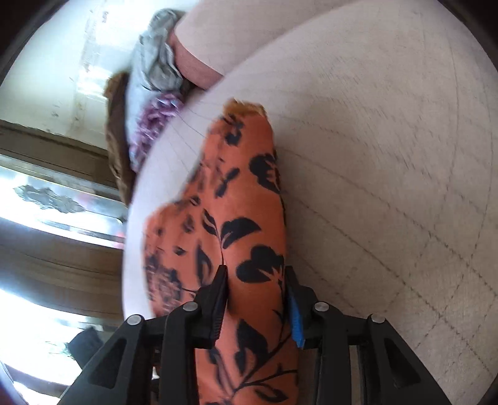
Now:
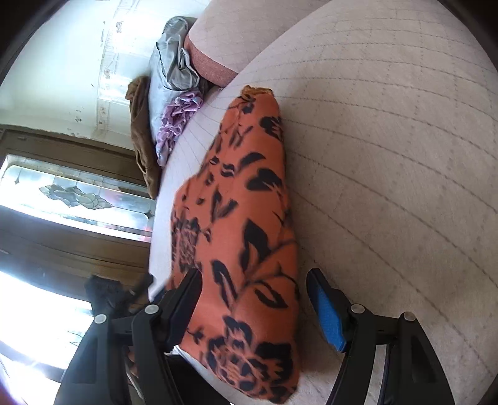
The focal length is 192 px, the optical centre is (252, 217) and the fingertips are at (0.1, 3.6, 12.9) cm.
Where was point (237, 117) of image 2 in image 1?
[223, 145]
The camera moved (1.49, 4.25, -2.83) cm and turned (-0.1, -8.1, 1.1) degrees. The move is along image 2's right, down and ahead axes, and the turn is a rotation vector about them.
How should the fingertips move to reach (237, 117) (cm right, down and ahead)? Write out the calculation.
Same point in image 1: (223, 145)
Lens distortion: too large to triangulate
Depth by eye ≈ 19.1 cm
Right of the camera ≈ -1.6 cm
Down from the camera ≈ -11.0 cm
From the fingertips = (right, down, depth) − fingertips = (-1.6, -11.0, 19.1) − (0.1, 3.6, 12.9) = (-1.7, -14.6, 6.2) cm
Between the fingers? no
